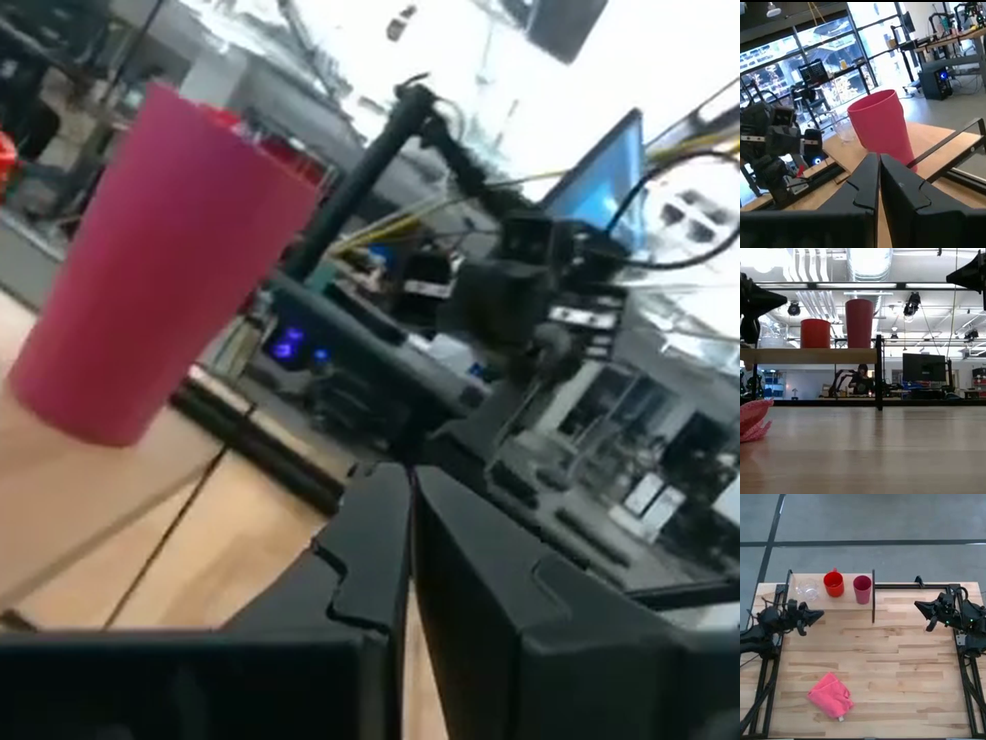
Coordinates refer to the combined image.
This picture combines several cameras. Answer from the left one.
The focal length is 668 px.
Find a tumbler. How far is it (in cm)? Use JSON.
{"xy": [159, 261], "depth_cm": 24.1}
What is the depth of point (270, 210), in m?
0.244
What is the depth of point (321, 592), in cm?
6.4
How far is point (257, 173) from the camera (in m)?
0.234
